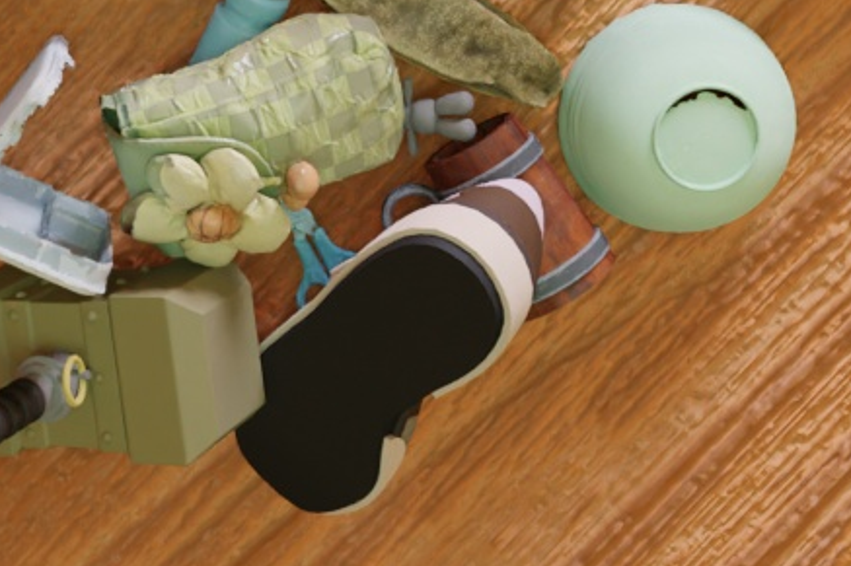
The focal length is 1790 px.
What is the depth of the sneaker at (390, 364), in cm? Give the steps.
Edge pixels: (529, 183), (267, 483)
True size parallel to the image plane ~ 24.2 cm
Apparent size = sqrt((529 - 267)**2 + (483 - 183)**2) = 398 px
Distance from the camera = focal length * true size / apparent size = 1790 * 24.2 / 398 = 108.8 cm
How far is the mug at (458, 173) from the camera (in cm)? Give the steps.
Edge pixels: (437, 150), (572, 301)
True size parallel to the image plane ~ 12.7 cm
Apparent size = sqrt((572 - 437)**2 + (301 - 150)**2) = 203 px
Distance from the camera = focal length * true size / apparent size = 1790 * 12.7 / 203 = 112.0 cm
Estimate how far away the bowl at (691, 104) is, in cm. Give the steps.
Edge pixels: (556, 118), (797, 118)
True size parallel to the image plane ~ 15.0 cm
Apparent size = 797 - 556 = 241 px
Distance from the camera = focal length * true size / apparent size = 1790 * 15.0 / 241 = 111.4 cm
